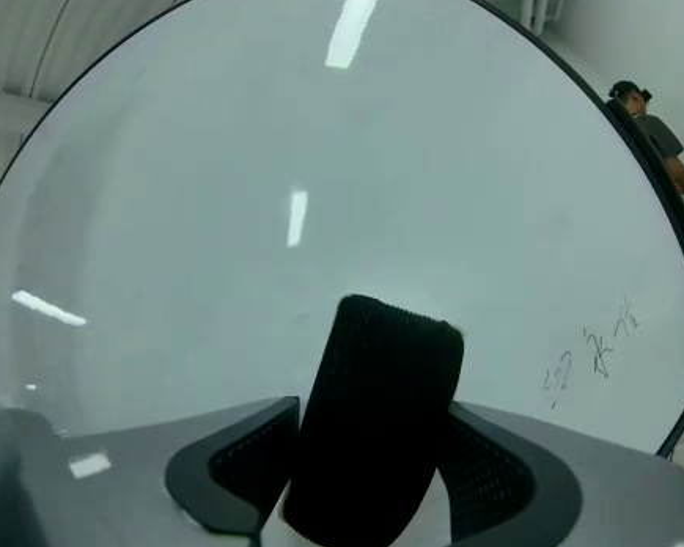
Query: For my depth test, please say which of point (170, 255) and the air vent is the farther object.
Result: Not found.
